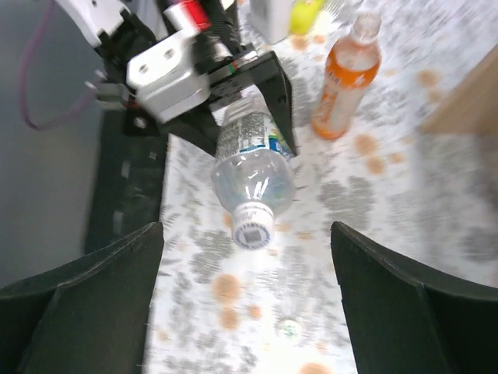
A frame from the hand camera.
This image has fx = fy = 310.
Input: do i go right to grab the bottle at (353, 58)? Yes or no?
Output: yes
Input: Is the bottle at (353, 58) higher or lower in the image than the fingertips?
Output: higher
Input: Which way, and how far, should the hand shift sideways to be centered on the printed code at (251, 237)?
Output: right: 0.1 inches
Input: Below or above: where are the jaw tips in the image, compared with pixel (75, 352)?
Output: above
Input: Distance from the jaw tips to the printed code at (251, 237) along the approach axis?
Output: roughly 1.2 inches
